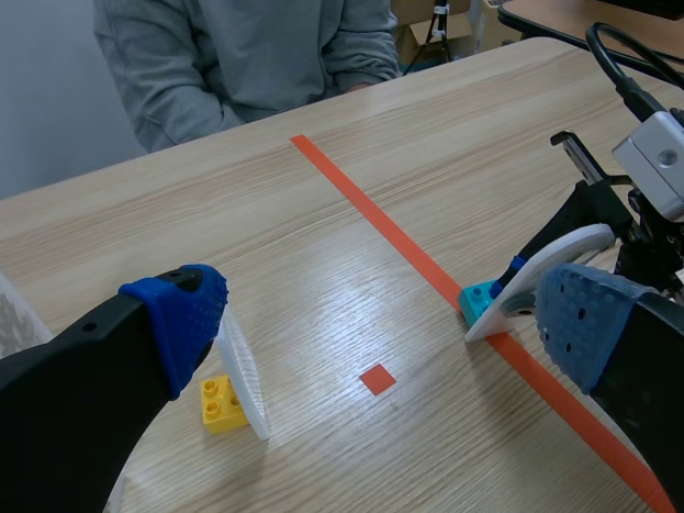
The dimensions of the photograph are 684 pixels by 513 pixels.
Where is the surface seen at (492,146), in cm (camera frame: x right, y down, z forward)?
(18.2, -13.2, 52.3)

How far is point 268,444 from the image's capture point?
28.6 cm

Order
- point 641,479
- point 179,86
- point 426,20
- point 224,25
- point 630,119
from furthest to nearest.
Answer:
point 426,20
point 179,86
point 224,25
point 630,119
point 641,479

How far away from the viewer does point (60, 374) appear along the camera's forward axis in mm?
67

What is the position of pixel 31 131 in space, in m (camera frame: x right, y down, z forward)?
(-0.721, -0.291, 1.011)

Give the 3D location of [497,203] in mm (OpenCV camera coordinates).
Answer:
(163, -55, 451)

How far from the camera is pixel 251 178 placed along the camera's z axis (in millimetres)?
485

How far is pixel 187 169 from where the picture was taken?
1.633 ft

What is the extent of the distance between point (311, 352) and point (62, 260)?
0.257 m

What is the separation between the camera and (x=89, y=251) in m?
0.412

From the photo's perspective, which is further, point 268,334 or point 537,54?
point 537,54

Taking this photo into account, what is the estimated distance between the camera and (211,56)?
0.724 m

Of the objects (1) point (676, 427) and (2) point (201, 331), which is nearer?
(1) point (676, 427)

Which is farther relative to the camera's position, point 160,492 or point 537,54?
point 537,54

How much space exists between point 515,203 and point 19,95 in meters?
1.068

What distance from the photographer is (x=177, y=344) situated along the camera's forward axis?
0.096 m

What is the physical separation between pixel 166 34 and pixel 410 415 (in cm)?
65.8

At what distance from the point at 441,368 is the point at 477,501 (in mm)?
92

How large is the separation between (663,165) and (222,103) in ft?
2.344

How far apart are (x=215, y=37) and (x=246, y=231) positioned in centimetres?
40.9

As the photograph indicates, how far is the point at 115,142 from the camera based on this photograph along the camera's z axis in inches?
45.13

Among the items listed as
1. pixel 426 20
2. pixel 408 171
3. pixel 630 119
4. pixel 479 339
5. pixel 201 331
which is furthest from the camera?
pixel 426 20

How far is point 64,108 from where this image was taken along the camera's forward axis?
40.46 inches
